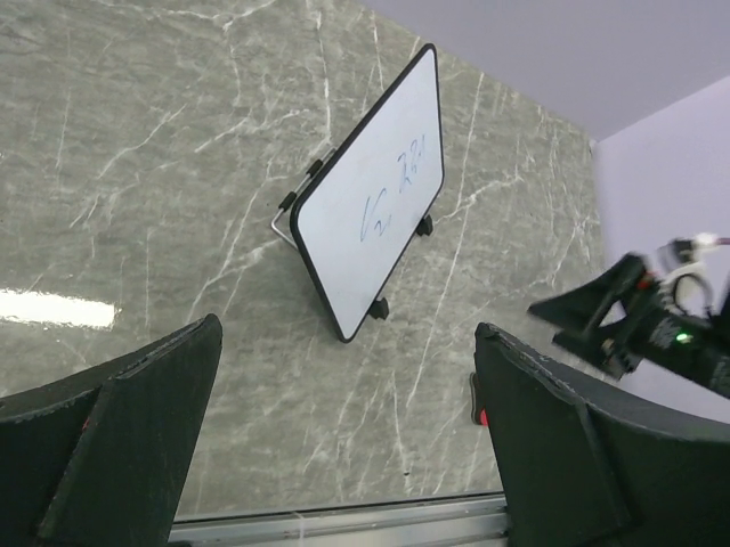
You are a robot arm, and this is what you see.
### Is 60 centimeters more than the distance from the fingertips to the whiteboard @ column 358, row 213?
yes

